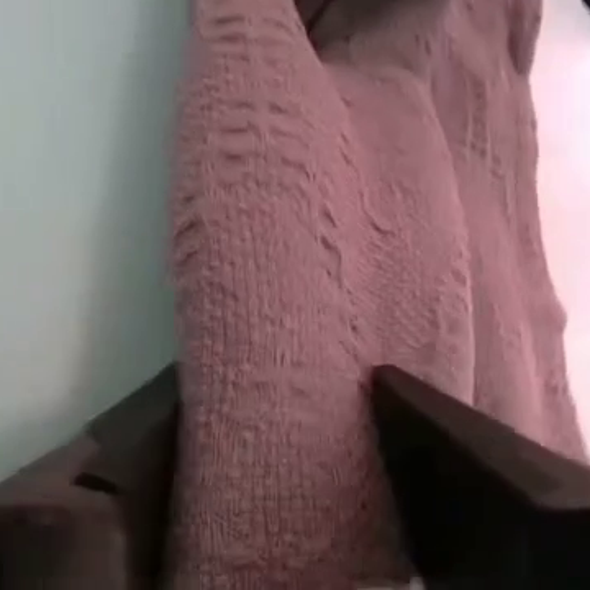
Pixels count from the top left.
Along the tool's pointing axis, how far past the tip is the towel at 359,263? Approximately 7 millimetres.
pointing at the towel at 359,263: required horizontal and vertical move 15 millimetres right; 25 millimetres up.
